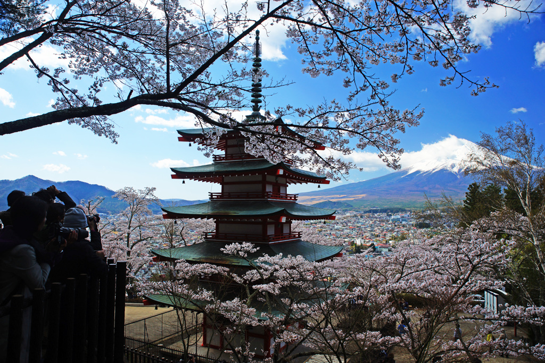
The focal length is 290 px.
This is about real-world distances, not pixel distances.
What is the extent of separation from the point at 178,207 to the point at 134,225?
9.94 metres

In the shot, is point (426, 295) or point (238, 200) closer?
point (426, 295)

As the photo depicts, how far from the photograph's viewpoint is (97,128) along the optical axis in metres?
5.34

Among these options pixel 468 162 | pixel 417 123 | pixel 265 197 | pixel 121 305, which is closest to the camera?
pixel 121 305

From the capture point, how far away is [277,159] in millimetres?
4363

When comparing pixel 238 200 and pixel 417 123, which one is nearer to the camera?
pixel 417 123

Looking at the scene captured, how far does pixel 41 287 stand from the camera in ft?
6.14

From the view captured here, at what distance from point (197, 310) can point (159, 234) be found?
491 inches

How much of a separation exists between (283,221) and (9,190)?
2018 centimetres

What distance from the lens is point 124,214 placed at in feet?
60.2

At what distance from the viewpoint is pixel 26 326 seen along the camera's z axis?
1.81 m

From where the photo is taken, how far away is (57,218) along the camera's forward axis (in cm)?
246

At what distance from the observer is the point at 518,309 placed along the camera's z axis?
24.3 ft

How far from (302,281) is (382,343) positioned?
272cm

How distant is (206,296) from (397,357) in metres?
6.98

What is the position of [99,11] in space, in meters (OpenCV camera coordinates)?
(-2.59, -2.54, 4.33)

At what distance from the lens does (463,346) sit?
589 centimetres

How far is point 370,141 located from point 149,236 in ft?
55.7

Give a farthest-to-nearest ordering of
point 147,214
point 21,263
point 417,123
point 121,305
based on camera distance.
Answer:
1. point 147,214
2. point 417,123
3. point 121,305
4. point 21,263

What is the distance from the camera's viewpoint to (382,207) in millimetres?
76688

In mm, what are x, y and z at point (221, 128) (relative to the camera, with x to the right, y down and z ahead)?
(-770, -798, 4391)

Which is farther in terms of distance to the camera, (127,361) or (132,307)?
(132,307)

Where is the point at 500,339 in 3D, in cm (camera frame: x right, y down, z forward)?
(544, 378, 691)
